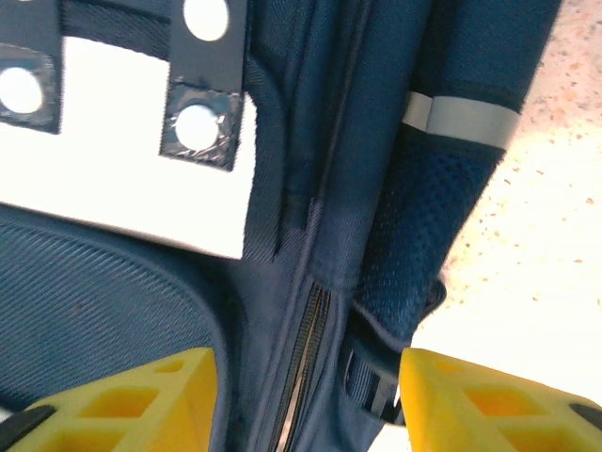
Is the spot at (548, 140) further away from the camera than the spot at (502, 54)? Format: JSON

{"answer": true}

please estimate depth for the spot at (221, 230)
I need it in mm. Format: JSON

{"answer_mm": 129}

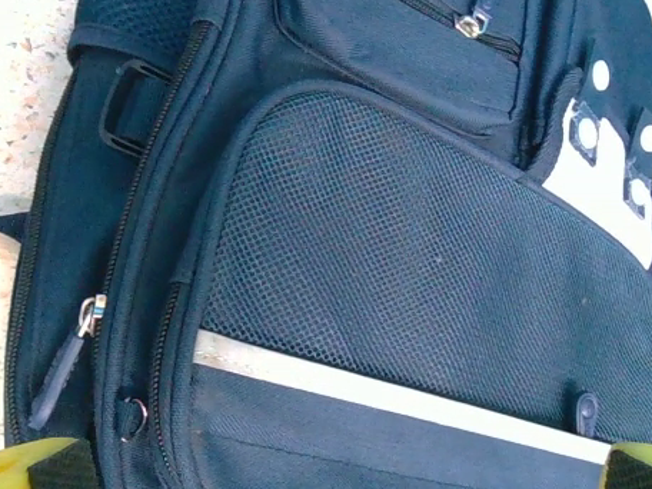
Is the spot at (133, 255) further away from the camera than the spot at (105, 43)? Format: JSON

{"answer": false}

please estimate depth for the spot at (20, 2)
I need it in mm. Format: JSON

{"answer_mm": 243}

